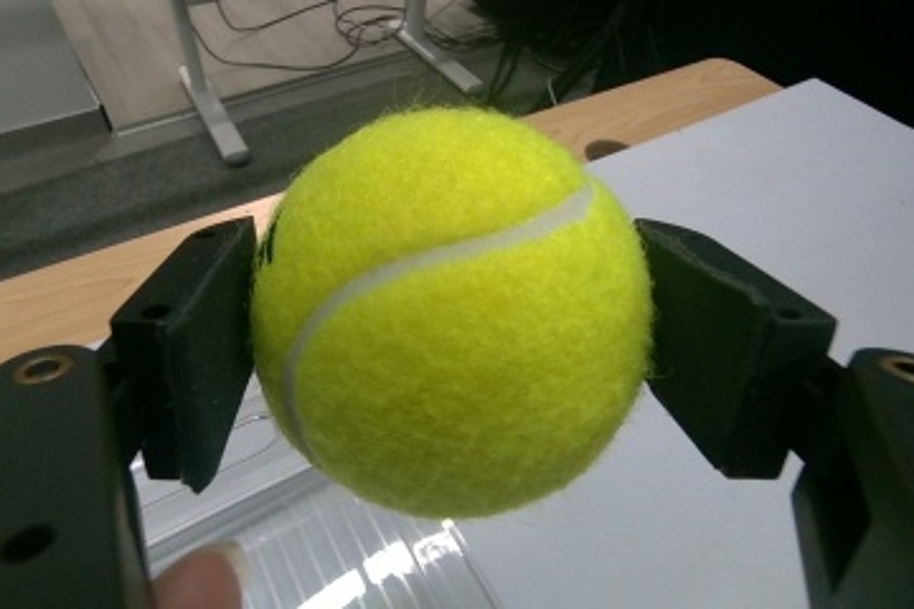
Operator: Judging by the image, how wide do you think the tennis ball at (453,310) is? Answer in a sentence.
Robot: Measured across, the tennis ball at (453,310) comes to 2.6 in.
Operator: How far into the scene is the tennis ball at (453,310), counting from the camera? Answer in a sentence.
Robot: The z-distance from the camera to the tennis ball at (453,310) is 3.0 in.
